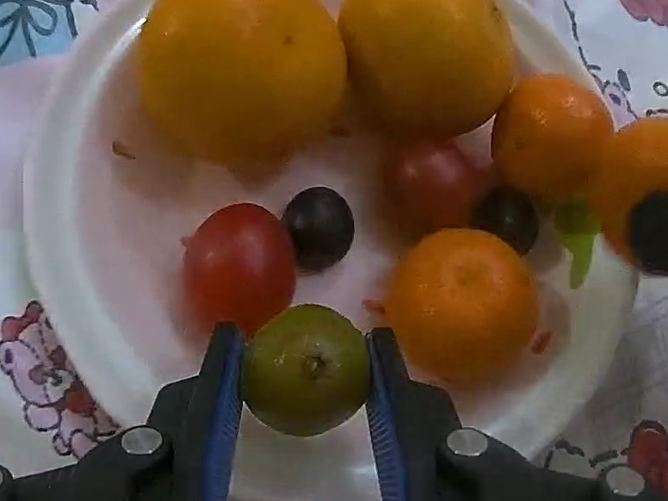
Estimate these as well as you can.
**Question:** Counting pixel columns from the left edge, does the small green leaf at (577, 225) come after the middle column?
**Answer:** yes

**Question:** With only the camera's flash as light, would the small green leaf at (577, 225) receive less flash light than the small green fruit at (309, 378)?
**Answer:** yes

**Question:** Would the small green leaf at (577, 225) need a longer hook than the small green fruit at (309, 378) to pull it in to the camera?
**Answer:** yes

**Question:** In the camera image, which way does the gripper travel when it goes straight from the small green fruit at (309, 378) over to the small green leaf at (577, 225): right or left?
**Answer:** right

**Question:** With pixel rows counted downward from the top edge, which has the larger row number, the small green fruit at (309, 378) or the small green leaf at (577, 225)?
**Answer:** the small green fruit

